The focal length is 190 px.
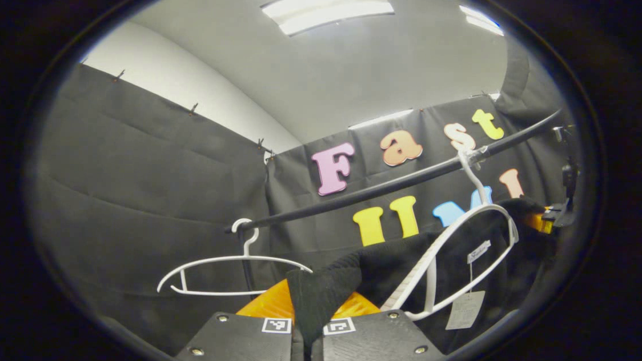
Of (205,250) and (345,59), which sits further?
(345,59)

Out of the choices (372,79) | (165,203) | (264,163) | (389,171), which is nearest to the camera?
(165,203)

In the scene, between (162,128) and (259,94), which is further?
(259,94)

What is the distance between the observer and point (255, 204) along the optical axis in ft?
3.335

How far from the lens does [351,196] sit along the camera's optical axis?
0.265m

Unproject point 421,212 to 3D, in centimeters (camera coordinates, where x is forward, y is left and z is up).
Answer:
(77.7, -48.6, -17.5)

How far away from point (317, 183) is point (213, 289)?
84.9 cm

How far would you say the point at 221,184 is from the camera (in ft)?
2.808

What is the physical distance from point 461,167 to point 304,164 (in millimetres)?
1048

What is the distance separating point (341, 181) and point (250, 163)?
2.066 feet

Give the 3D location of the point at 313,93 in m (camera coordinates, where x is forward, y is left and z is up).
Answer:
(2.261, 0.078, 1.352)

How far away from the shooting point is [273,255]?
3.001 ft

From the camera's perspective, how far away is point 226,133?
107.6 centimetres

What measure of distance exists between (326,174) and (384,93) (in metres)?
1.959

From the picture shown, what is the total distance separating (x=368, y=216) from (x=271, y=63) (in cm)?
218.9

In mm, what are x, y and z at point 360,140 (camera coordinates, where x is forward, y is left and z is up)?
(1127, -253, 287)

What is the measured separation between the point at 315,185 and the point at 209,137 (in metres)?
0.727

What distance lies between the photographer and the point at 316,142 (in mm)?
1254

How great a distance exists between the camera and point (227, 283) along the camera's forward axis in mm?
597

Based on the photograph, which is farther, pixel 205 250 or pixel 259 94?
pixel 259 94

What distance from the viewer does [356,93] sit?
7.409 ft

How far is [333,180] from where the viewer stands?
1.045 m

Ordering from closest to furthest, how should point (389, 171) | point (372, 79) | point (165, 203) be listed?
point (165, 203)
point (389, 171)
point (372, 79)
